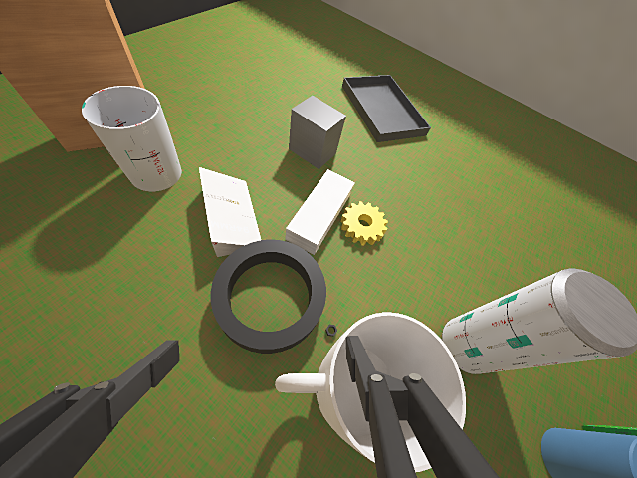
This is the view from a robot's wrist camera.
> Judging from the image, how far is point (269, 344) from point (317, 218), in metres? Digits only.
0.136
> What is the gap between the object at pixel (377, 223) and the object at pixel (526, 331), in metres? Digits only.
0.111
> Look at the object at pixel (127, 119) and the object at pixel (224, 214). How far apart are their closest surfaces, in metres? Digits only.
0.030
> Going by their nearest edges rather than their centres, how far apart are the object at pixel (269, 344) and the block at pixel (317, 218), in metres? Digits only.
0.012
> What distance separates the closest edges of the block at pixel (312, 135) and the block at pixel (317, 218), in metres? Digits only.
0.024
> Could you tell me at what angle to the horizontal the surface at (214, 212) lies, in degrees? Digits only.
35
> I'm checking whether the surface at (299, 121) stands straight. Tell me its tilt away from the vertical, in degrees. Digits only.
0
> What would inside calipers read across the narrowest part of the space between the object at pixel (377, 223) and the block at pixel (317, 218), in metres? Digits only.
0.005
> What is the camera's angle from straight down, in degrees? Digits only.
31
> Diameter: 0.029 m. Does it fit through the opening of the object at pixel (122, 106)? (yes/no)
Yes
